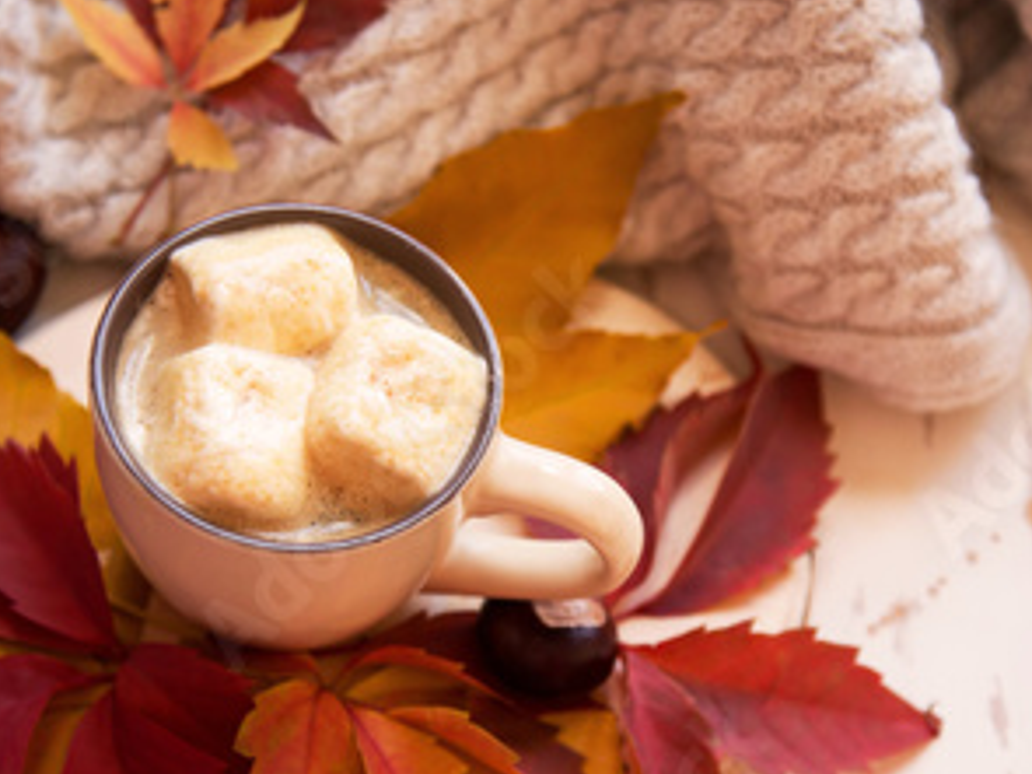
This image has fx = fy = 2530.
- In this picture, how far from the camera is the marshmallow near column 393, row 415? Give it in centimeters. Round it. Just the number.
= 49
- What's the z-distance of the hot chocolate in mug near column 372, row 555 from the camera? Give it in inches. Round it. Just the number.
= 19
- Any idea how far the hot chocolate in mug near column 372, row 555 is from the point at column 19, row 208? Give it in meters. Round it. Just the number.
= 0.15
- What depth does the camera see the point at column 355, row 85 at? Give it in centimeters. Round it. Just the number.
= 58
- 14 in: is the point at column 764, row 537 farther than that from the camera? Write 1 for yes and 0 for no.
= 1
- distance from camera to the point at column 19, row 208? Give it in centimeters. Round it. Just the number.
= 58
